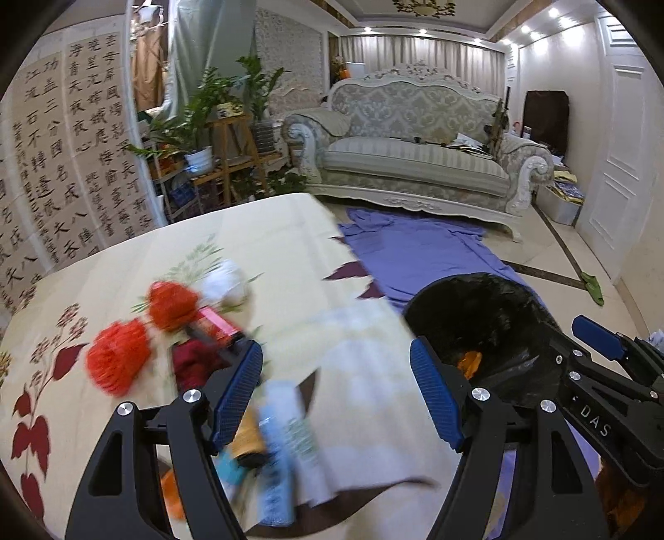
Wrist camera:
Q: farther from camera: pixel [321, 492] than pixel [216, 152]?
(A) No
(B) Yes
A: (A)
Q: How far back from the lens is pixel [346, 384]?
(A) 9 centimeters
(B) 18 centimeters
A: (B)
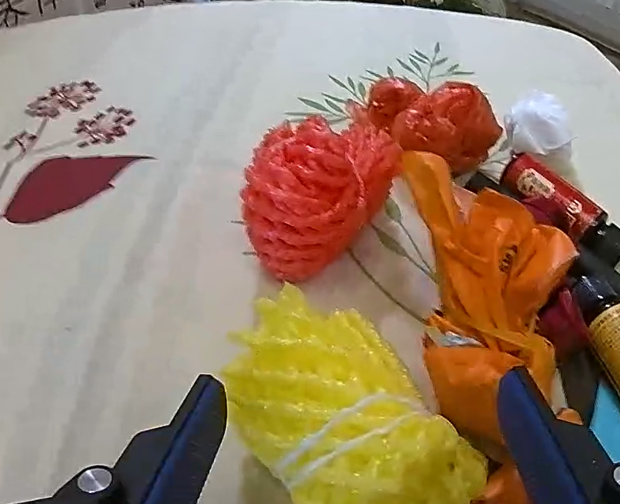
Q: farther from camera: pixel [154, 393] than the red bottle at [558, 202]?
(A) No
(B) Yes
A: (A)
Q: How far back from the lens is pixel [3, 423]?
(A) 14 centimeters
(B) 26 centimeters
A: (A)
